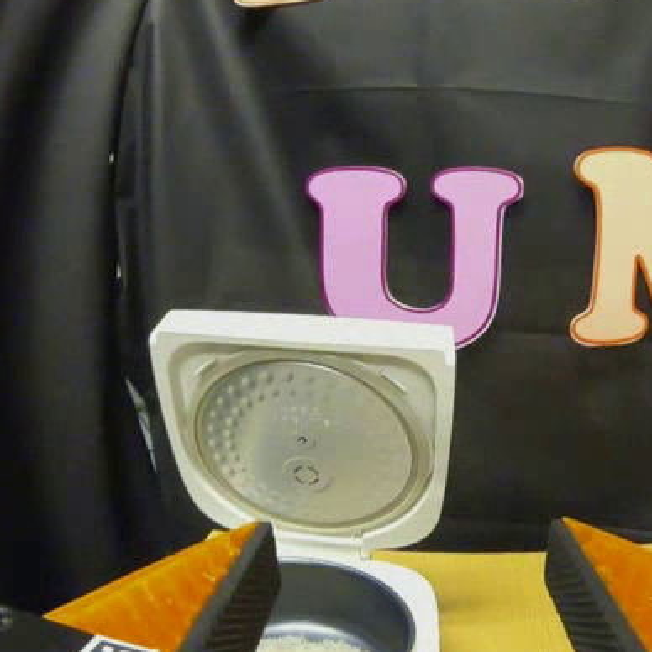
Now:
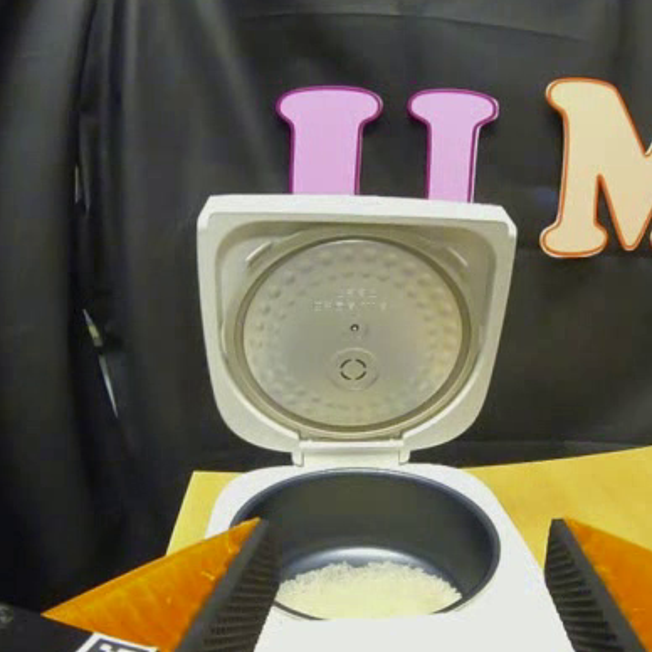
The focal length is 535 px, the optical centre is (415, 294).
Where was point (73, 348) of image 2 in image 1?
[109, 412]
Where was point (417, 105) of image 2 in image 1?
[440, 185]
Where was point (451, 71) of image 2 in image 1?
[474, 146]
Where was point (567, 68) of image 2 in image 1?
[600, 135]
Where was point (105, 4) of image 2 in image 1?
[133, 85]
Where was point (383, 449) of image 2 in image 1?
[344, 545]
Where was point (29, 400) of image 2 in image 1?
[64, 455]
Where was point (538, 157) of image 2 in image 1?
[572, 236]
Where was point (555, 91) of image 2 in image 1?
[585, 164]
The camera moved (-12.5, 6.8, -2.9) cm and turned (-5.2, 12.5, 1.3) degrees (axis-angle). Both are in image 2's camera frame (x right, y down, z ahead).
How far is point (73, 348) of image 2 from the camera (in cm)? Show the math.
Same point in image 1: (109, 412)
Lens distortion: too large to triangulate
Estimated depth ≈ 62.3 cm
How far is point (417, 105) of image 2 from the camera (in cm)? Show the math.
Same point in image 1: (440, 185)
Lens distortion: too large to triangulate
Estimated depth ≈ 71.5 cm
